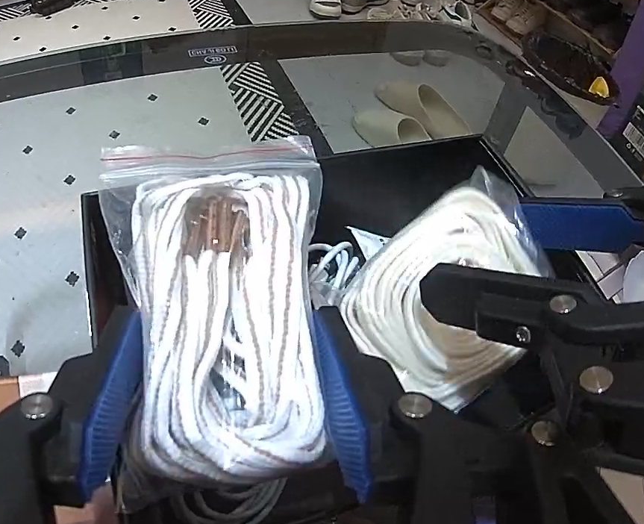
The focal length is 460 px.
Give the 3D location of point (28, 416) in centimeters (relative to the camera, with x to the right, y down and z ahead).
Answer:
(-5.0, 3.0, 6.6)

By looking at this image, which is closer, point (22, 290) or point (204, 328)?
point (204, 328)

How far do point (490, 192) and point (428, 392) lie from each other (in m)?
0.072

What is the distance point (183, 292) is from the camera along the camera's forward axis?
11.3 centimetres

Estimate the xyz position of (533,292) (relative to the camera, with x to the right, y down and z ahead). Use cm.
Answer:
(5.7, 0.9, 11.3)

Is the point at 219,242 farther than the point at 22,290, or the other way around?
the point at 22,290

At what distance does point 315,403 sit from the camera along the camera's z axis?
109 mm

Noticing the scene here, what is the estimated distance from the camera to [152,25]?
3.747 feet

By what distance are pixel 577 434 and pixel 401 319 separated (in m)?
0.086

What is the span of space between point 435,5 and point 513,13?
0.354 metres

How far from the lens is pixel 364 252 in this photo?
0.191 metres

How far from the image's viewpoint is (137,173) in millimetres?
139

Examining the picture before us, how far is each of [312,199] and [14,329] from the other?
0.158m

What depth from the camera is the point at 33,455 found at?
5.8 cm

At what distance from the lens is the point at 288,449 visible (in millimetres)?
101

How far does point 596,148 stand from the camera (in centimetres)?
37.8

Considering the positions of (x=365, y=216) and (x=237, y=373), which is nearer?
(x=237, y=373)

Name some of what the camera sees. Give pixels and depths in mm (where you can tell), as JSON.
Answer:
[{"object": "striped-cord bag", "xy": [222, 300]}, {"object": "grey cable", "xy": [230, 506]}, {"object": "black box", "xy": [386, 170], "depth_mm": 188}]
